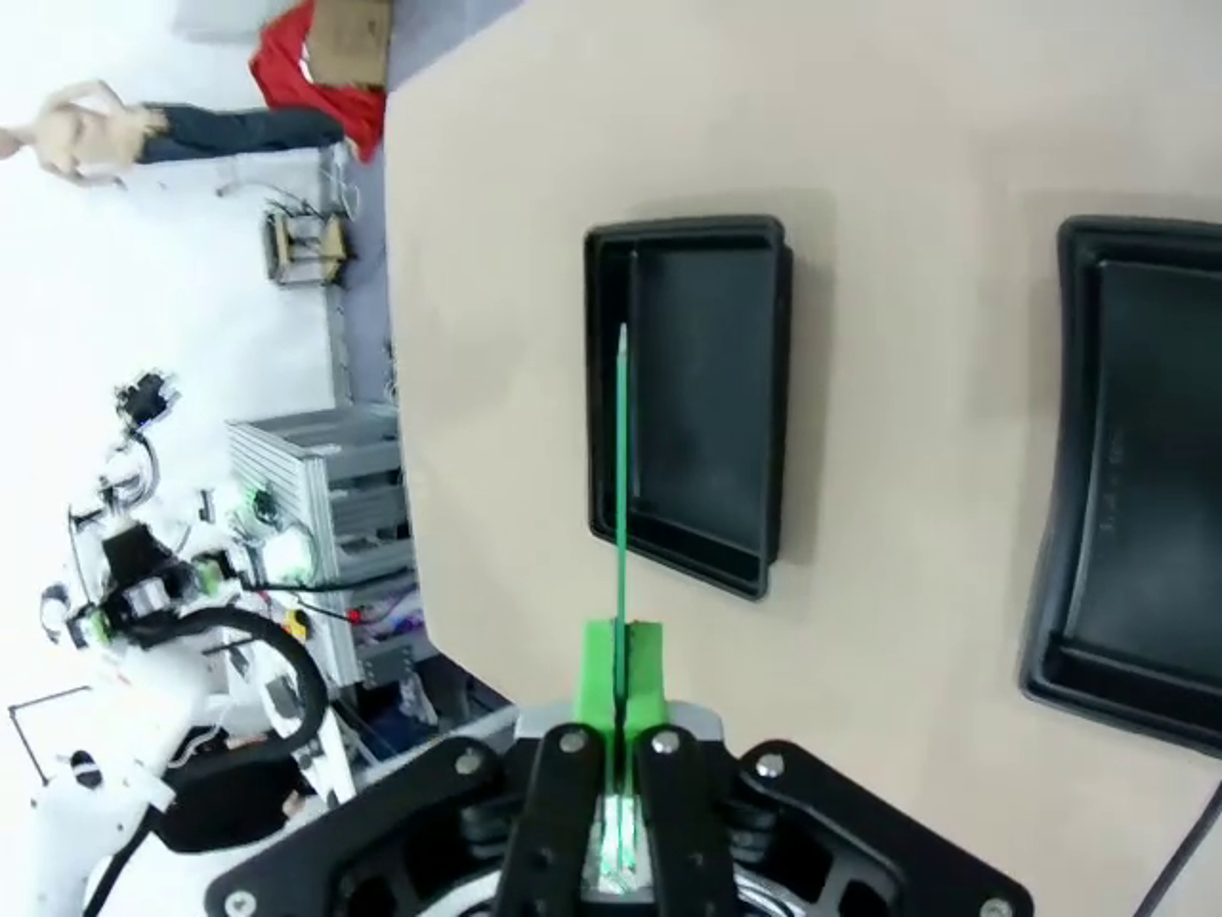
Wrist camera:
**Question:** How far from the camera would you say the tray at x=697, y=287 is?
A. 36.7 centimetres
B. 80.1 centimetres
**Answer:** A. 36.7 centimetres

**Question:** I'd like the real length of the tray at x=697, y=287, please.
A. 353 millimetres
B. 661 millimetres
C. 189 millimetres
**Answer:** C. 189 millimetres

